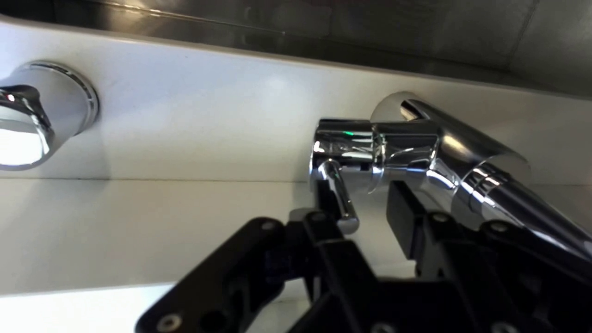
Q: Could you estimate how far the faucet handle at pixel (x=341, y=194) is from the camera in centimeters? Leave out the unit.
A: 17.3
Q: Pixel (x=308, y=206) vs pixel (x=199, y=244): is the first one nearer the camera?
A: No
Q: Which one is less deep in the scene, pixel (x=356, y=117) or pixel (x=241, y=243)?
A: pixel (x=241, y=243)
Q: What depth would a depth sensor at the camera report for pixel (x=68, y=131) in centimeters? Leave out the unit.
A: 18.2
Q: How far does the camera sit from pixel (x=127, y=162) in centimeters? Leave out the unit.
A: 23.8
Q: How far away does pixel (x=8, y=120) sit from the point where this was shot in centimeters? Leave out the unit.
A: 15.6
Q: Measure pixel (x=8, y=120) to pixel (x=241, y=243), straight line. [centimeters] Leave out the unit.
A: 13.2
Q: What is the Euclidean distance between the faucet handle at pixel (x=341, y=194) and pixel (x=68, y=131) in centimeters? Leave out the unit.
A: 14.9
